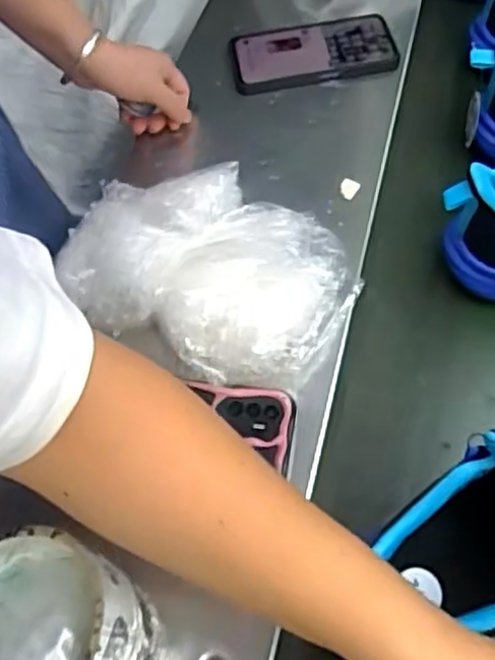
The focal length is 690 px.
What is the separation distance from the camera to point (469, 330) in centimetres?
52.3

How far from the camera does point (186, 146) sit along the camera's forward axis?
25.41 inches

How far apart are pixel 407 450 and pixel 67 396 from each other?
0.906 ft

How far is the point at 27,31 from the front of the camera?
54.7 centimetres

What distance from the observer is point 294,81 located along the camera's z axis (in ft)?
2.12

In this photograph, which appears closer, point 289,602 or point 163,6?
point 289,602

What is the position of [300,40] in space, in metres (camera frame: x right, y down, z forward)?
(0.054, -0.300, 0.669)

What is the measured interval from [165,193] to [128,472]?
0.30 m

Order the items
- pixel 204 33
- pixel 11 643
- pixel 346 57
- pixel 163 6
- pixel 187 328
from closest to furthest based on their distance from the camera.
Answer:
pixel 11 643 < pixel 187 328 < pixel 346 57 < pixel 204 33 < pixel 163 6

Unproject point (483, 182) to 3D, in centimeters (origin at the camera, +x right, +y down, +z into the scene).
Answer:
(16.5, -10.3, 45.6)

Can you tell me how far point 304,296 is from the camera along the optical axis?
492mm

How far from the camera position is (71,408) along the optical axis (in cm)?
30.1

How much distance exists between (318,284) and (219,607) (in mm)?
237

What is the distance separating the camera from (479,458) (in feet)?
1.25

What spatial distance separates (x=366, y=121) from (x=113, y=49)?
9.32 inches

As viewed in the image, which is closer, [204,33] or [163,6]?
[204,33]

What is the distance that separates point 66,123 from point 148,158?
0.50 m

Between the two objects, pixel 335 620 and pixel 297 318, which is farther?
pixel 297 318

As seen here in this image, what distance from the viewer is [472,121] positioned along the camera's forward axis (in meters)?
0.57

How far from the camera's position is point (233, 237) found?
0.50 m

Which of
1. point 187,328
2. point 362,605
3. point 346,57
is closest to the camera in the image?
point 362,605

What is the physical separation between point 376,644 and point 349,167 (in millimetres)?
403

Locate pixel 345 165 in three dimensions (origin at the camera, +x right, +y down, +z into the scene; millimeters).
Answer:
(87, -147, 589)
